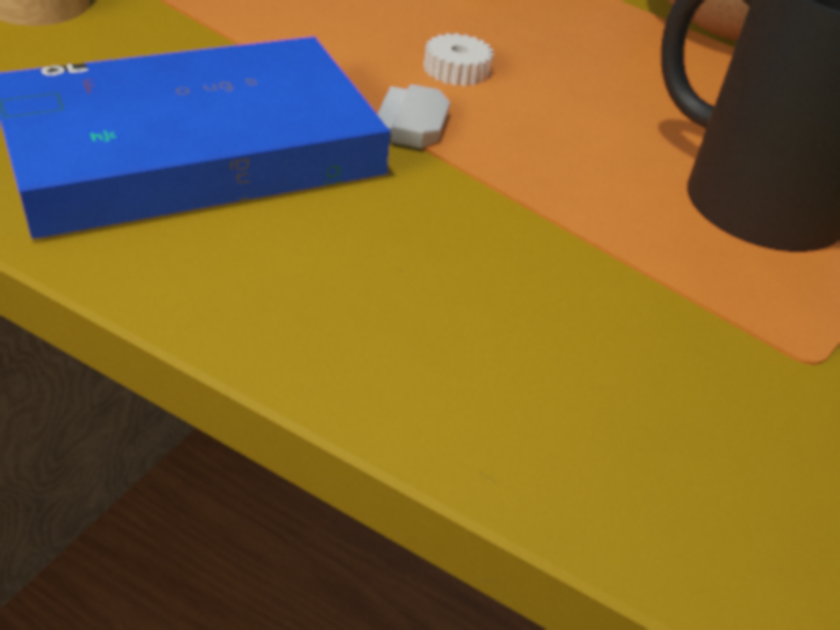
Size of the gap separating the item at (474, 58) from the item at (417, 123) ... 0.023 meters
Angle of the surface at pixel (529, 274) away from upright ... 90 degrees
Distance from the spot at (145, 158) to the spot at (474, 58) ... 0.174 meters
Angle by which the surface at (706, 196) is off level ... 90 degrees
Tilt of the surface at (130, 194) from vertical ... 0 degrees
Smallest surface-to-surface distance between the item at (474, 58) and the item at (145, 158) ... 0.054 meters
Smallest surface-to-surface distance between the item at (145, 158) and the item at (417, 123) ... 0.006 meters
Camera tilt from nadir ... 48 degrees
